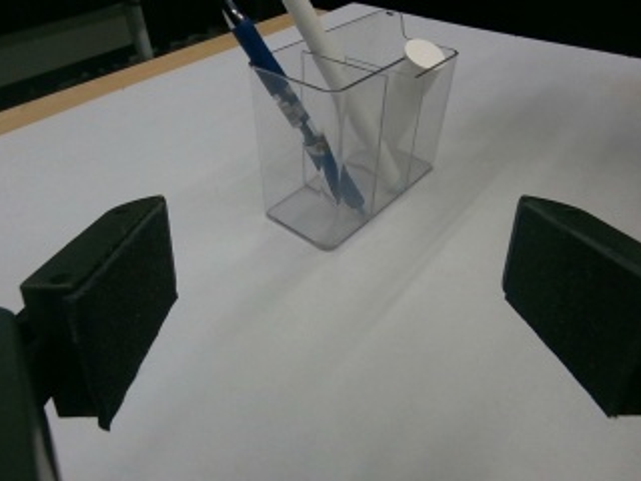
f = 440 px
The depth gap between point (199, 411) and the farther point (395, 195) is 108 mm.
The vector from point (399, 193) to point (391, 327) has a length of 109 mm.
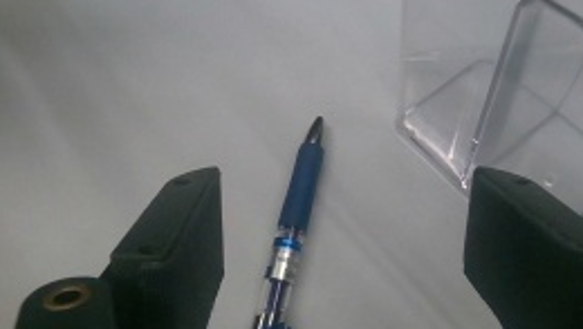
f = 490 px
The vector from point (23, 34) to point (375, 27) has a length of 199 mm.
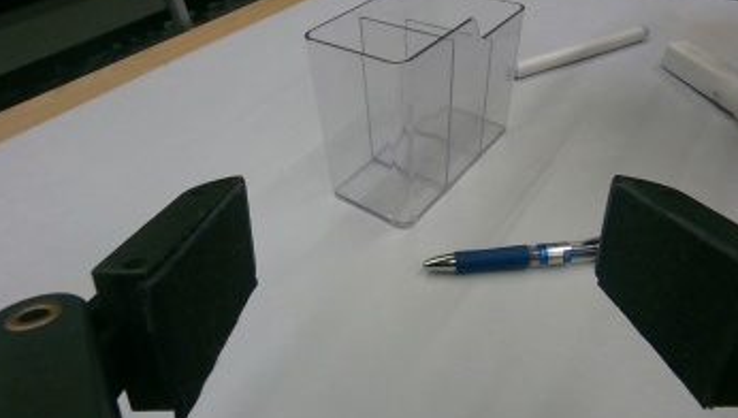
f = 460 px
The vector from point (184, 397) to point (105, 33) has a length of 1958 mm.
